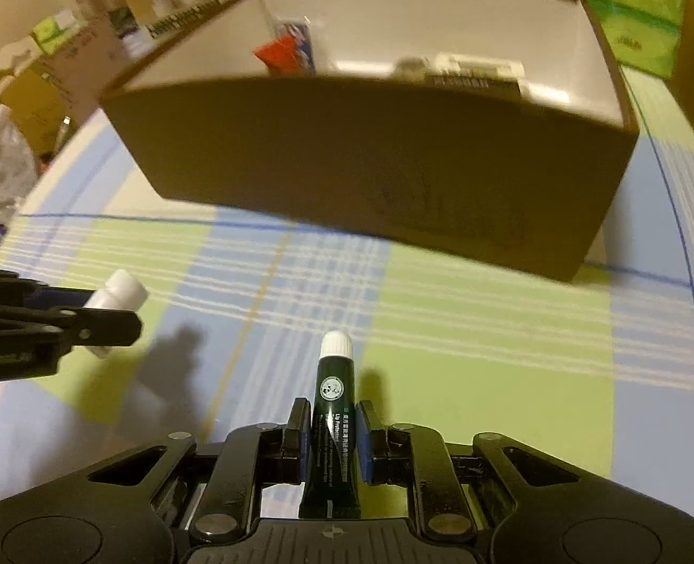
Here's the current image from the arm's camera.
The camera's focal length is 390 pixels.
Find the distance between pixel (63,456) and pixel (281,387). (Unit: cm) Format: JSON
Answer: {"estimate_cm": 17.2}
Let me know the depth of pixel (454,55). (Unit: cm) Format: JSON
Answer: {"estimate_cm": 35.3}
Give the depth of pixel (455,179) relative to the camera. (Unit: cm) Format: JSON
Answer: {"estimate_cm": 19.5}
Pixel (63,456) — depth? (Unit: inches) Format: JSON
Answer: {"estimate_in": 8.1}
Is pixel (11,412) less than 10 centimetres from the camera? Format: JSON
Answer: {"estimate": false}
